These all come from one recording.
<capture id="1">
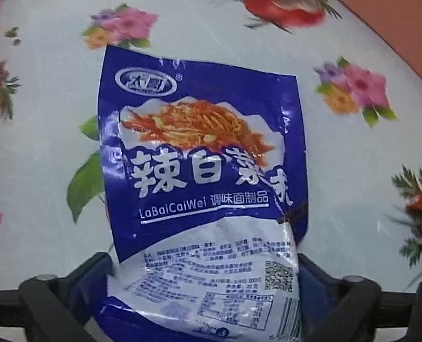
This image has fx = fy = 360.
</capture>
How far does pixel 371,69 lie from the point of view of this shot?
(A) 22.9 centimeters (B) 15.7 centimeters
(A) 22.9 centimeters
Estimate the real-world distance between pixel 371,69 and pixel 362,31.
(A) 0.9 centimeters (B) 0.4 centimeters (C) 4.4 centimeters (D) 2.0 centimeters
(C) 4.4 centimeters
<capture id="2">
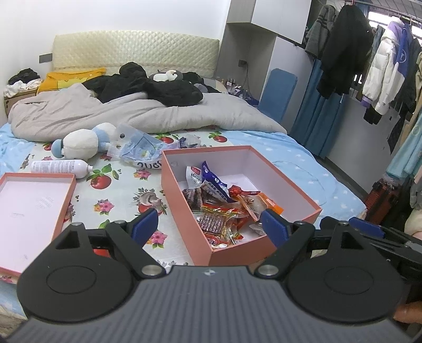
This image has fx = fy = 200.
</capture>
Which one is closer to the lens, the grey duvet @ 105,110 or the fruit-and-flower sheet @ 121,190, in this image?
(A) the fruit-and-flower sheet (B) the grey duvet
(A) the fruit-and-flower sheet
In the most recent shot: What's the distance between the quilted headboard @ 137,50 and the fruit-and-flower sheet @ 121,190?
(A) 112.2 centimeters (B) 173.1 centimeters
(B) 173.1 centimeters
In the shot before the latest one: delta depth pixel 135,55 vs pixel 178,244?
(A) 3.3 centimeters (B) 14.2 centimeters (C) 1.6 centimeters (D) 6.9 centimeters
(A) 3.3 centimeters
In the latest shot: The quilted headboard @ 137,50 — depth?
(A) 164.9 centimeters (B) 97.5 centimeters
(A) 164.9 centimeters
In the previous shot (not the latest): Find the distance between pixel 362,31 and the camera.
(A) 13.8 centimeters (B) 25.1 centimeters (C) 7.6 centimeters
(B) 25.1 centimeters
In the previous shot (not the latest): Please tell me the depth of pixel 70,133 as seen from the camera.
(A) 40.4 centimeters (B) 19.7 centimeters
(B) 19.7 centimeters
